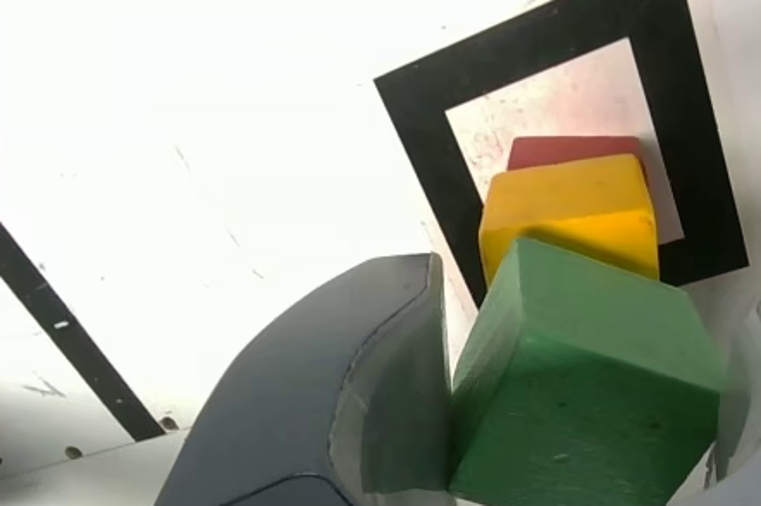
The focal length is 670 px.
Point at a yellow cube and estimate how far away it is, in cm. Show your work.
Pixel: (569, 215)
Edge pixels: (482, 223), (655, 216)
Span in the image = sqrt((655 - 482)^2 + (223 - 216)^2) = 173 px
Physical span ≈ 3.9 cm
Depth = focal length * physical span / span in the image = 670 * 3.9 / 173 = 15.1 cm
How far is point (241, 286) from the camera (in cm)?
27.1
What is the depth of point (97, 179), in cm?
25.6
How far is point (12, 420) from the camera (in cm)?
33.4
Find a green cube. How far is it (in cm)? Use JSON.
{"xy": [582, 382], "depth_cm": 11.0}
